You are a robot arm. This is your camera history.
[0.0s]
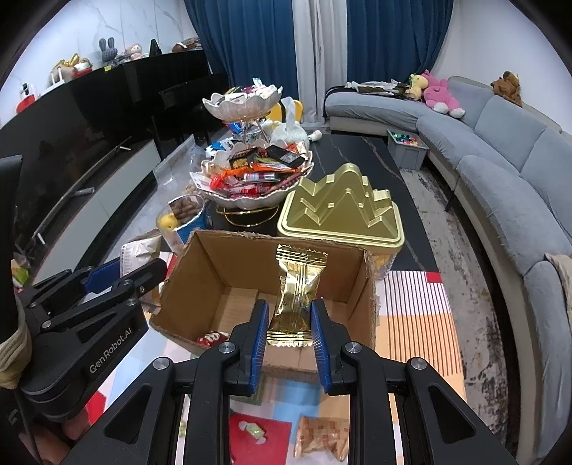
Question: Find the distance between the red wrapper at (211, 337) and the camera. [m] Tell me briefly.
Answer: Its depth is about 0.30 m.

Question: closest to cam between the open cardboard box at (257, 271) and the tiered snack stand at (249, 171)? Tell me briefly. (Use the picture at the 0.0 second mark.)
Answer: Looks like the open cardboard box.

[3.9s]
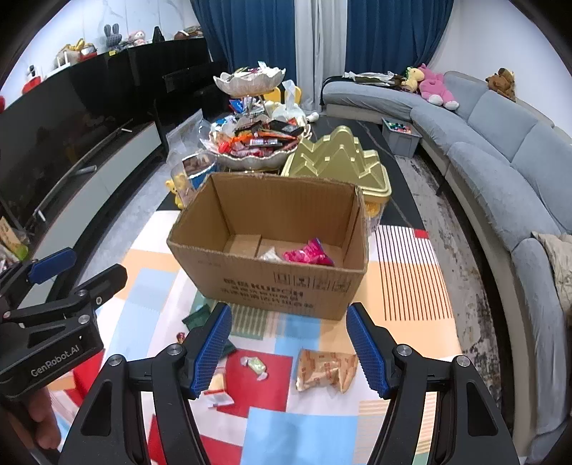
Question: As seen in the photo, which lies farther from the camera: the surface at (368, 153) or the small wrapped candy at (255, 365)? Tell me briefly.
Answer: The surface at (368, 153) is further away.

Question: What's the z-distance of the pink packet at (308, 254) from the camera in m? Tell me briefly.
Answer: I'd estimate 0.35 m.

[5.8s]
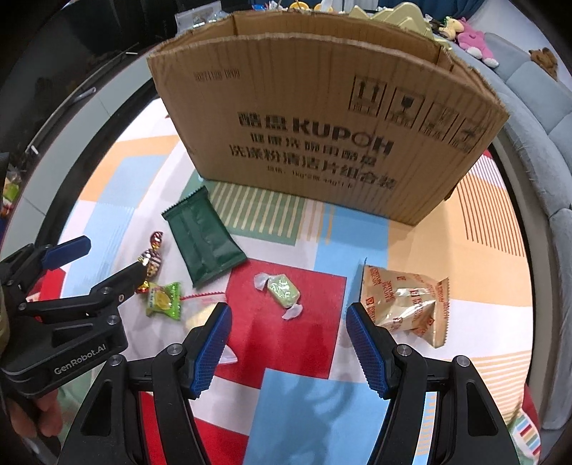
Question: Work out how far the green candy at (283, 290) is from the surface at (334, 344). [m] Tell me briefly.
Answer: Close to 0.06 m.

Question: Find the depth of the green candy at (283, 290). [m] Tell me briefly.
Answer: That's 0.17 m.

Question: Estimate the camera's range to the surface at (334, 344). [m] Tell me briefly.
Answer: That's 0.16 m.

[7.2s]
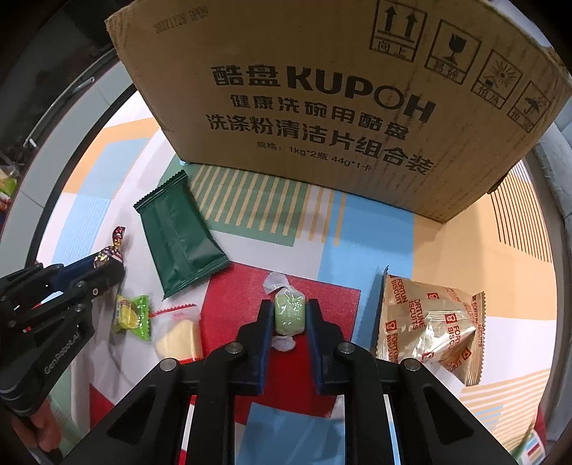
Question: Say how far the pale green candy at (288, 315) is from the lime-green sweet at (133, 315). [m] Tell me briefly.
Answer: About 0.11 m apart.

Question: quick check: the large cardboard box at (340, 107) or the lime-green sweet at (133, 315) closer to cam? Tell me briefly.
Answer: The large cardboard box is in front.

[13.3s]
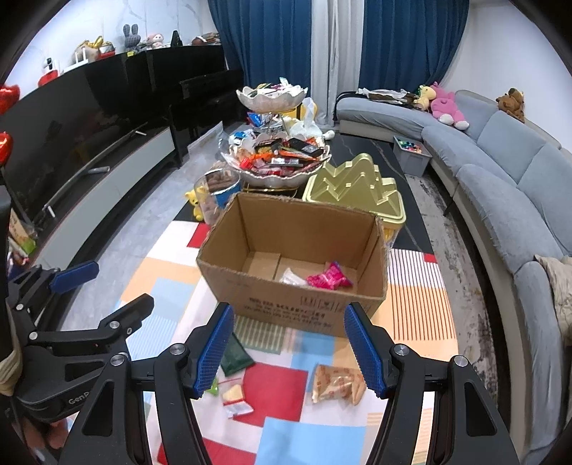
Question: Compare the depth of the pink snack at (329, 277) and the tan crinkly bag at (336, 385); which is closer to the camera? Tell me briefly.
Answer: The tan crinkly bag is closer to the camera.

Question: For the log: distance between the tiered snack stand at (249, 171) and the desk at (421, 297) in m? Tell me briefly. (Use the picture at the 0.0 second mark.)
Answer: Around 0.43 m.

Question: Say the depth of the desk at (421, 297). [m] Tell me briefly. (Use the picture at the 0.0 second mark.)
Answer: Somewhere near 0.36 m.

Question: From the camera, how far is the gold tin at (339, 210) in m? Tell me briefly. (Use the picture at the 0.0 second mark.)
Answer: Estimated at 0.32 m.

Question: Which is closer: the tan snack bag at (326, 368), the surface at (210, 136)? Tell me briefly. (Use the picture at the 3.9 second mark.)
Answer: The closer one is the tan snack bag at (326, 368).

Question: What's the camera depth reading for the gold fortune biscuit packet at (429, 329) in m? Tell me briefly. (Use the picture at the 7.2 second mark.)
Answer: Close to 0.09 m.

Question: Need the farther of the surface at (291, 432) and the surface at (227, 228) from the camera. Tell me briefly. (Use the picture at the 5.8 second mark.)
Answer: Farther: the surface at (227, 228)

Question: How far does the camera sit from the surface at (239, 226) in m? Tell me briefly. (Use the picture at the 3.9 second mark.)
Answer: It's roughly 0.41 m from the lens.

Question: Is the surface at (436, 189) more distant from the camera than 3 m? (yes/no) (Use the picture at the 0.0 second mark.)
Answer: No

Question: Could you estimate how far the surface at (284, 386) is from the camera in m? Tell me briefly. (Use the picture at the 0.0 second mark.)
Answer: 0.28 m, roughly.

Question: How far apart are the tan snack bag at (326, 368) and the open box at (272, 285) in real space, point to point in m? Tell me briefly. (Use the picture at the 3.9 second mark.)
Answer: I get 0.13 m.

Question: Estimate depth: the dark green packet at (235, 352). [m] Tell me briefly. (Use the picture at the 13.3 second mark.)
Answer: The depth is 0.32 m.

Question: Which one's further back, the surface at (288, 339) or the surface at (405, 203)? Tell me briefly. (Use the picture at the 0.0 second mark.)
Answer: The surface at (405, 203) is farther.

